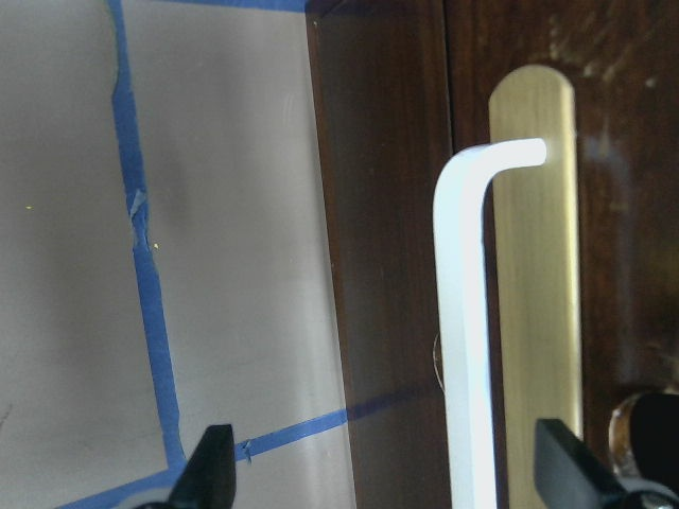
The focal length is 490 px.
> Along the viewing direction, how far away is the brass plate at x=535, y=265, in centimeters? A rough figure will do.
roughly 15 cm
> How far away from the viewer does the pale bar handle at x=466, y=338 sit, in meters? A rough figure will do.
roughly 0.14 m
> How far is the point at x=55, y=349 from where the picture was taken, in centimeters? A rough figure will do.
roughly 23 cm
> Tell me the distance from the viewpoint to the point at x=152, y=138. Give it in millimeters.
roughly 238 mm
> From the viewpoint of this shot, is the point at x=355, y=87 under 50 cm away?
yes
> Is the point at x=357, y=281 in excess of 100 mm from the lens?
yes
